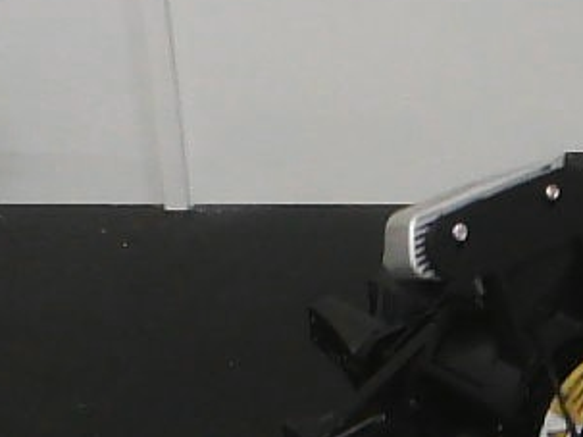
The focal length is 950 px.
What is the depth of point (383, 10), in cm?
98.7
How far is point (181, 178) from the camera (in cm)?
105.6
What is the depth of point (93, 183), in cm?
107.8
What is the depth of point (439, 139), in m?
1.04
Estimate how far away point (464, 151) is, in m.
1.05
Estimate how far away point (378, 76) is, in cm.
101.6
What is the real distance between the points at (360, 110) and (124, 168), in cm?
27.8
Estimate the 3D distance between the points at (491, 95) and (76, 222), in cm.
48.1
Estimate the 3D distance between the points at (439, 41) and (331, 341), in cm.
61.2
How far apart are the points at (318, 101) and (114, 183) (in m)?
0.26
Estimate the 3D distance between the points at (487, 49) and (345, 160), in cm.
20.4
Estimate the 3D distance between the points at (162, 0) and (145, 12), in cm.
2.2
